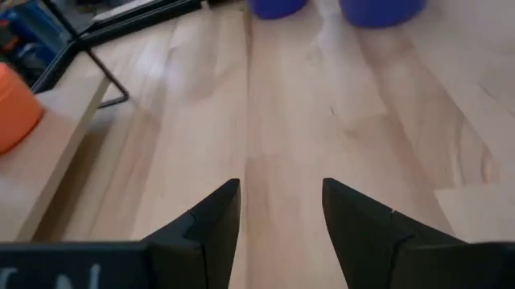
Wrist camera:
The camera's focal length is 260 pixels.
Prompt: Could you check if the orange mini bowl located at (x=20, y=107) is to the left or right of the blue bowl located at (x=368, y=13) in this image?
Response: left

Prompt: If the robot picked up the orange mini bowl located at (x=20, y=107) and carried it over to the blue bowl located at (x=368, y=13), would it move up or down in the image?
Response: up

